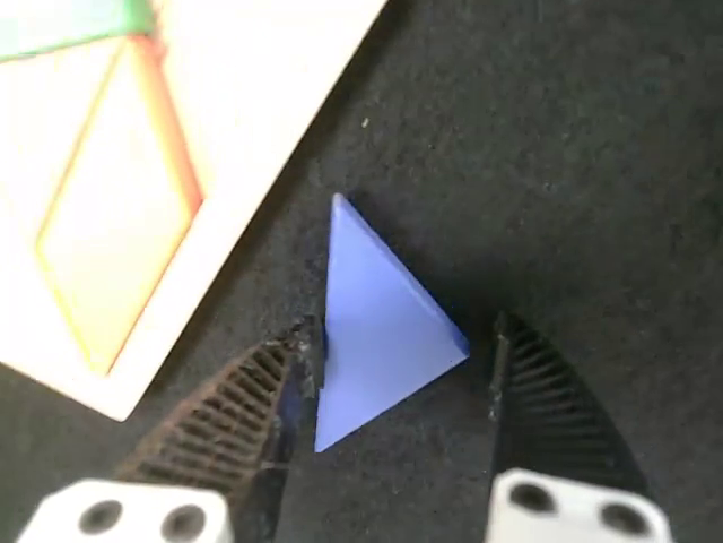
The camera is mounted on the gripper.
The straight-line distance between the blue triangle near (380, 328) and the point at (128, 207) is 6.3 cm.
Along the camera's viewing axis, the desk near (565, 114) is 10.7 cm out.
Taking depth into account, the desk near (565, 114) and the wooden tray near (259, 126) are 6.3 cm apart.
The depth of the blue triangle near (380, 328) is 12.3 cm.
In camera coordinates, the point at (371, 299) has a depth of 12.0 cm.
The distance from the camera to the wooden tray near (259, 126) comes out to 10.6 cm.
From the point at (71, 87) to the point at (264, 148) it is 3.9 cm.
